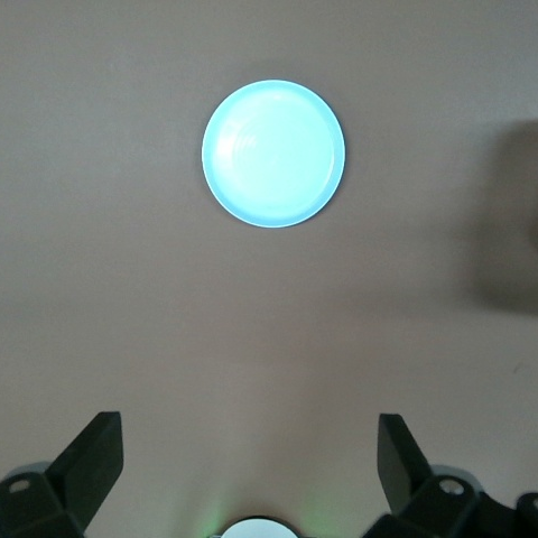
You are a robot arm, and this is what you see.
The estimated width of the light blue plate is 19 cm.
